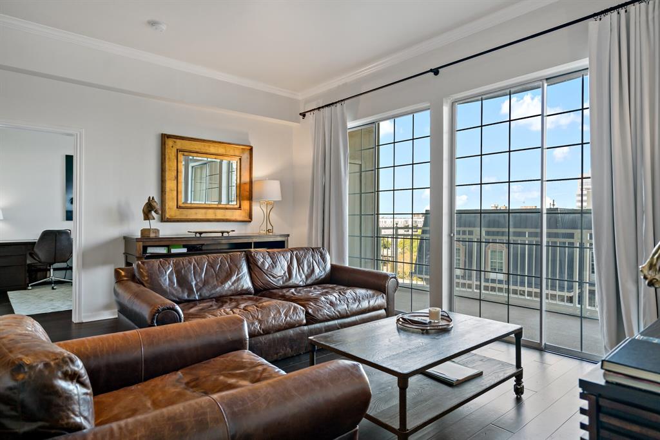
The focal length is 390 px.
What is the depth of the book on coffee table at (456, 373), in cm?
227.3
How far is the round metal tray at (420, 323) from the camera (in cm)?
231.2
